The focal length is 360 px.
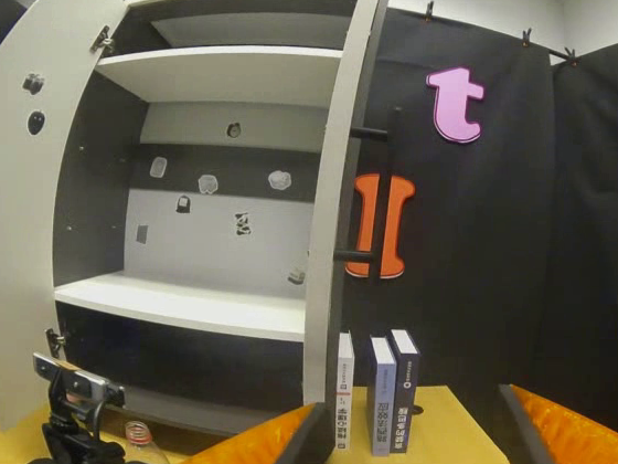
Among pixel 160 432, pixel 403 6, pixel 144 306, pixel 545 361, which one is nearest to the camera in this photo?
pixel 144 306

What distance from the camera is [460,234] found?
974 millimetres

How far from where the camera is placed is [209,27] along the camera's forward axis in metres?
0.683

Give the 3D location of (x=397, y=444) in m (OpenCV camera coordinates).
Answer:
(0.159, 0.517, 0.613)

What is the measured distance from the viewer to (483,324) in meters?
0.970

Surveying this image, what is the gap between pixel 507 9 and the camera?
1.406 metres

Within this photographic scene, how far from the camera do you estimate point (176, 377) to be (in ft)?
2.282

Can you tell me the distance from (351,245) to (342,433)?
1.831 ft

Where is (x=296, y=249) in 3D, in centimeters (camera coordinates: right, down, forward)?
(-3.0, 4.4, 80.6)

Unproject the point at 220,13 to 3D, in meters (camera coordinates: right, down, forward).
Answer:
(-0.236, -0.532, 0.623)

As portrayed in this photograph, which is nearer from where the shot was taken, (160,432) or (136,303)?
(136,303)

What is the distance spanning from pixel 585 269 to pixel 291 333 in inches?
36.84

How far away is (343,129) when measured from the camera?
21.9cm

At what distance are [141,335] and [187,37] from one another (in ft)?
2.767

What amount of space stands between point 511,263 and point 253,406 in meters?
0.878

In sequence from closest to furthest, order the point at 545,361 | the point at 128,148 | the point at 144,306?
1. the point at 144,306
2. the point at 128,148
3. the point at 545,361

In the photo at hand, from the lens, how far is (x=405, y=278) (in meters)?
0.981

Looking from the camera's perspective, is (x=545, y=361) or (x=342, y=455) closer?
(x=342, y=455)

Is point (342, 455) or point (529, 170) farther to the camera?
point (529, 170)

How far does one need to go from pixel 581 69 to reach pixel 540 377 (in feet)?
4.290

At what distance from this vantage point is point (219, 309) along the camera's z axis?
1.957 ft

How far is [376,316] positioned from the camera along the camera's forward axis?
3.227 feet

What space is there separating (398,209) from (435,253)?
0.603ft
